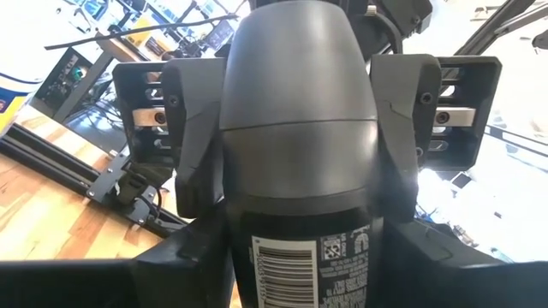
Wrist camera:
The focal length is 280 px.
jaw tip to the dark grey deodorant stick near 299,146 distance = 5 centimeters
